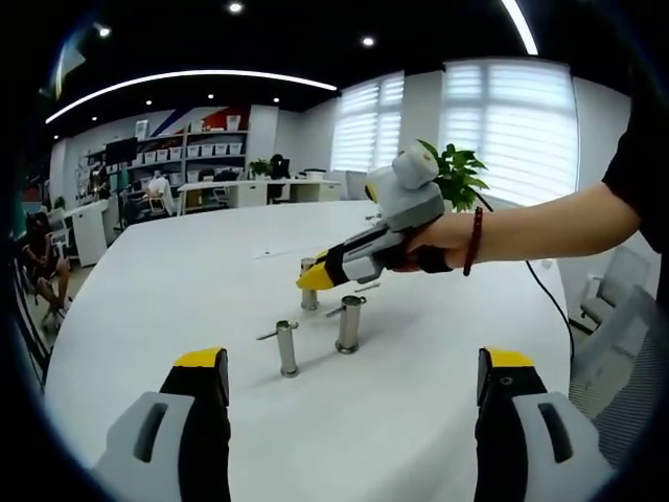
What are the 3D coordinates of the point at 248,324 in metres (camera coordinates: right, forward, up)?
(-0.126, 0.251, -0.089)

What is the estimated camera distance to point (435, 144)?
8.121 feet

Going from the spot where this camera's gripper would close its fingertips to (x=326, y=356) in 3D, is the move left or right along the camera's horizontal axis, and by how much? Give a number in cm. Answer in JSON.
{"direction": "left", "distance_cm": 2.6}

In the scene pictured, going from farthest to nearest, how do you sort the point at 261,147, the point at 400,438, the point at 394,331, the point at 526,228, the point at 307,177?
the point at 261,147, the point at 307,177, the point at 394,331, the point at 526,228, the point at 400,438

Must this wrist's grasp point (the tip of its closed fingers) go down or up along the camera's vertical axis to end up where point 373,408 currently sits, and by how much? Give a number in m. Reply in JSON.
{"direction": "down", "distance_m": 0.080}

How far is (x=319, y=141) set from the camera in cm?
470.8

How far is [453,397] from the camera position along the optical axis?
0.169m

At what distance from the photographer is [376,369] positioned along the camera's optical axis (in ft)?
0.684

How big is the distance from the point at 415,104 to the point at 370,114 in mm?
1069

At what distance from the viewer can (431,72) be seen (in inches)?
85.92

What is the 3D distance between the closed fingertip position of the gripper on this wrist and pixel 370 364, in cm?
11.8

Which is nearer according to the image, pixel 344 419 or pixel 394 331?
pixel 344 419

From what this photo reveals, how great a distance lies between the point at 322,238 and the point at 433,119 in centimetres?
279.9

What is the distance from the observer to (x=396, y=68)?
264.3cm

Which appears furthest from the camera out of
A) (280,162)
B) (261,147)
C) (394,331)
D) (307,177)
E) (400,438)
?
(261,147)

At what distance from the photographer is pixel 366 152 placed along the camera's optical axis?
362.4cm

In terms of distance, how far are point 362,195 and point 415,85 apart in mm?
2309

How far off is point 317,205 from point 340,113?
4.014 metres

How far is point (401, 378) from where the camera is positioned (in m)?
0.198

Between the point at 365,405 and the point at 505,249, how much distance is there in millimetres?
199

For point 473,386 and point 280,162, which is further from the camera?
point 280,162

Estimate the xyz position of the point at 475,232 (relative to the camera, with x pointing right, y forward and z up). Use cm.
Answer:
(12.1, 18.4, 2.0)

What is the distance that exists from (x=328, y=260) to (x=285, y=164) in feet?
12.821

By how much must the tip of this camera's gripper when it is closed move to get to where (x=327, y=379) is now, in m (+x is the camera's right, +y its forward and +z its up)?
(-0.023, 0.077, -0.064)

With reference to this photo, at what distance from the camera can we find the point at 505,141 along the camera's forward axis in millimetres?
1737

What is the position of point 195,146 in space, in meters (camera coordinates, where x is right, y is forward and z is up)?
(-3.401, 3.672, 2.413)
